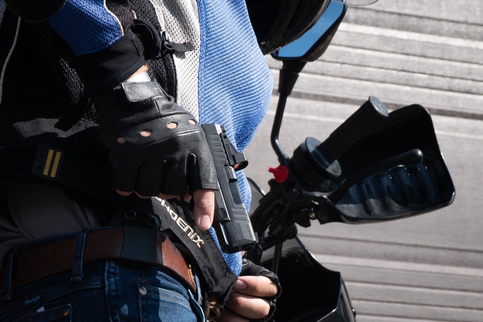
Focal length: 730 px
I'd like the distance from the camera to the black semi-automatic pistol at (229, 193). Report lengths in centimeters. 89.3 centimeters
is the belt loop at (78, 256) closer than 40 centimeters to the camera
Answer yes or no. no
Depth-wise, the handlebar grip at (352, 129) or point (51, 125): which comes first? point (51, 125)
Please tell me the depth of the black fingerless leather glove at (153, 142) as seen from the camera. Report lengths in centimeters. 81.2 centimeters
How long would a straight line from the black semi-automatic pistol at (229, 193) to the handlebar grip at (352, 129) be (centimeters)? 32.3 centimeters
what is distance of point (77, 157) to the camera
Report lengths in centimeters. 85.0 centimeters
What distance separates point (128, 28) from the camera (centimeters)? 84.6 centimeters
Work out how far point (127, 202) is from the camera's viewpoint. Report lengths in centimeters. 87.9 centimeters
